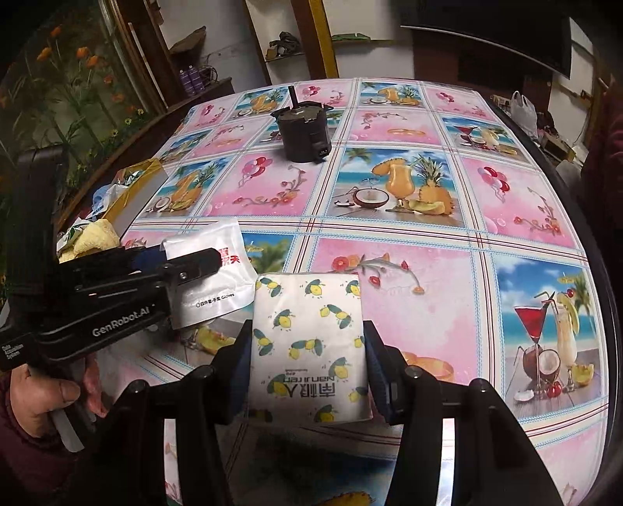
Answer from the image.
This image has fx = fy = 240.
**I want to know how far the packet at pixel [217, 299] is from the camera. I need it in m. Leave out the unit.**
0.165

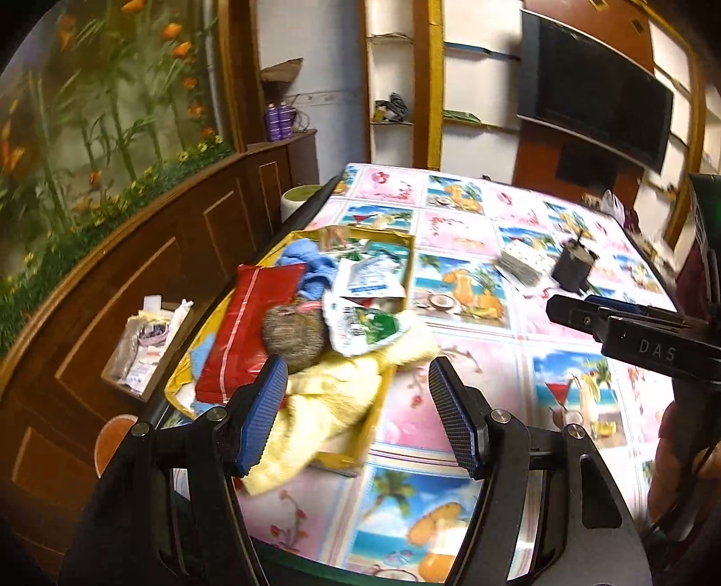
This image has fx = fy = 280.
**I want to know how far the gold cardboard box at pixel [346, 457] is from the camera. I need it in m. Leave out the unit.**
0.150

